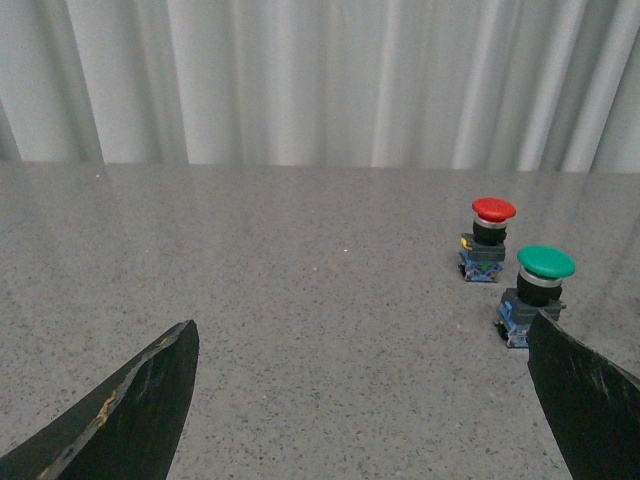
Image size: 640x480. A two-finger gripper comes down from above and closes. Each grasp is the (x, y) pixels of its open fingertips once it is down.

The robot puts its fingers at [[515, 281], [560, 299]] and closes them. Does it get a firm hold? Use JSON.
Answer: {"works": false, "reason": "too_narrow"}

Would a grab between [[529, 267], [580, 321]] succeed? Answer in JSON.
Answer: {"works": true}

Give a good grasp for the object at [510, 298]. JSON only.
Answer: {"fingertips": [[494, 278], [581, 304]]}

